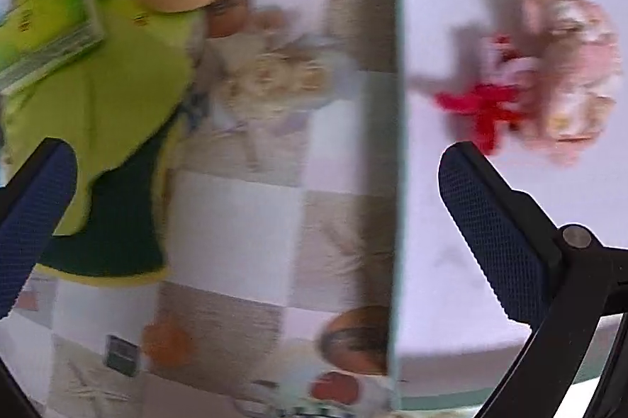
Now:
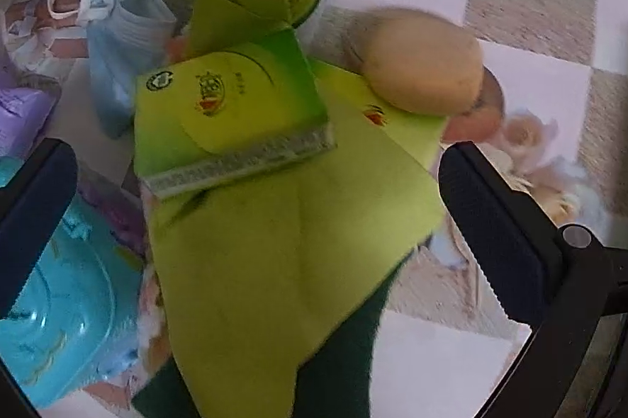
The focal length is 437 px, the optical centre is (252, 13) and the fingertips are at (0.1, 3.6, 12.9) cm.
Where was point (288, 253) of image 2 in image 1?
[82, 113]
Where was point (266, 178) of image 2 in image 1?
[66, 69]
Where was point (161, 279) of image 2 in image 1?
[10, 148]
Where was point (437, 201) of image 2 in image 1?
[186, 70]
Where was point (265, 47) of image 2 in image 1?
out of view
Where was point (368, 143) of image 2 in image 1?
[133, 36]
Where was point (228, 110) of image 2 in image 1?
[34, 25]
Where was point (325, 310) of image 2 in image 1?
[109, 149]
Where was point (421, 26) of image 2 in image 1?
out of view
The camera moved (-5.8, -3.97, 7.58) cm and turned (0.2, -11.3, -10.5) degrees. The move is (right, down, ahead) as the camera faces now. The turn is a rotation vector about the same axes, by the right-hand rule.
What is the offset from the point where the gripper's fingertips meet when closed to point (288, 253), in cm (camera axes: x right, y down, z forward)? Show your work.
Match in image 1: (82, 113)
Lens distortion: too large to triangulate
Estimated depth ≈ 11.9 cm
Right of the camera ≈ 1.1 cm
Down from the camera ≈ 7.3 cm
From the fingertips = (right, down, depth) - fingertips = (1.1, 7.3, 11.9) - (0.1, 3.6, 12.9) = (1.0, 3.7, -1.0) cm
Is that point where the fingertips would close? no
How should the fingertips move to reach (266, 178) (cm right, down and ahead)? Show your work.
Match in image 1: (66, 69)
Lens distortion: large, but it has little effect on this depth
With the camera's turn undone = (66, 69) rotated by (-0.2, 11.3, 10.5) degrees = (154, 42)
Shift in y = 42 - 178 = -136 px
Pixels from centre = 42 - 13 = 29 px
Depth = (focal length × move down - pixels from centre × move ahead) / shift = (437 × (-3.97) - 29 × 7.58) / (-136) = (-1734.89 - 219.82) / (-136) = -1954.71 / (-136) = 14.4 cm
Right of the camera ≈ 0.5 cm
Down from the camera ≈ 5.7 cm
From the fingertips = (right, down, depth) - fingertips = (0.5, 5.7, 14.4) - (0.1, 3.6, 12.9) = (0.4, 2.1, 1.5) cm
Is that point where the fingertips would close? no
